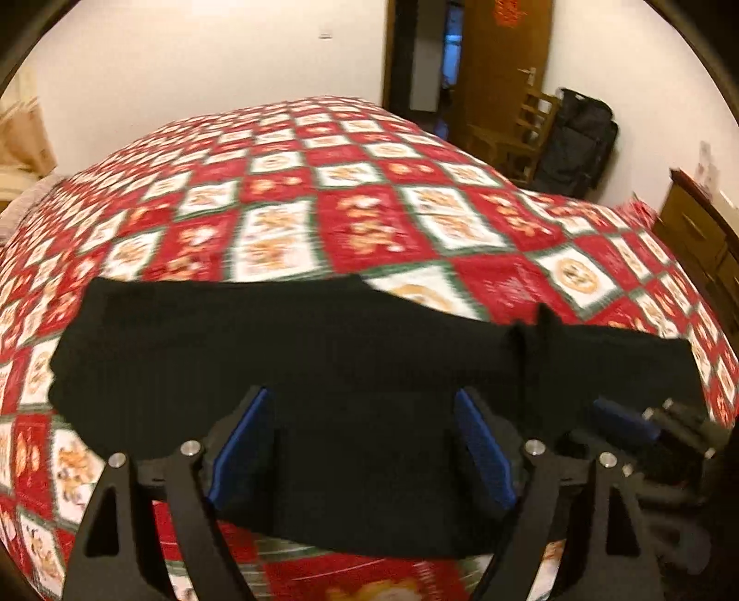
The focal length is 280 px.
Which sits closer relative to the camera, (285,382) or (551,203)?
(285,382)

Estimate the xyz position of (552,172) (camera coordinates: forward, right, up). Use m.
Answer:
(1.274, 1.174, 0.877)

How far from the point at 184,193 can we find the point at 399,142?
38.5cm

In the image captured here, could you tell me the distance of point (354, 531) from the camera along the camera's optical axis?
0.354ft

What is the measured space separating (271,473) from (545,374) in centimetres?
17.4

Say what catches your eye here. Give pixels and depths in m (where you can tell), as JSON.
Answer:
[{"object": "wooden dresser", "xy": [698, 236]}, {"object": "chair", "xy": [517, 139], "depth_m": 1.472}, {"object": "black bag", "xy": [578, 144]}]

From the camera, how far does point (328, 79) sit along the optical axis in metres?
1.511

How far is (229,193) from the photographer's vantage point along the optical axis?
0.318 m

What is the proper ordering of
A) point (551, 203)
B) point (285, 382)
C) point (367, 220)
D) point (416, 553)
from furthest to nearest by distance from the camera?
point (551, 203) → point (367, 220) → point (285, 382) → point (416, 553)

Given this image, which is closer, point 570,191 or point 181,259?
point 181,259

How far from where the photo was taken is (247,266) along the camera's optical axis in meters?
0.235

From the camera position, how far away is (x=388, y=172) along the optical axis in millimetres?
358

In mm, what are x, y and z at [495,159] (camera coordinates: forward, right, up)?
(1403, 827, 955)

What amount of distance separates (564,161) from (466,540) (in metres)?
1.871

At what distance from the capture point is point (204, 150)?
18.78 inches

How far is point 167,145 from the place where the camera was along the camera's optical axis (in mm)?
606

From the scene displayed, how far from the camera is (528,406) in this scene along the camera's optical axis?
143 mm

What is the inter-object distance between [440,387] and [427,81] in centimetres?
436.0
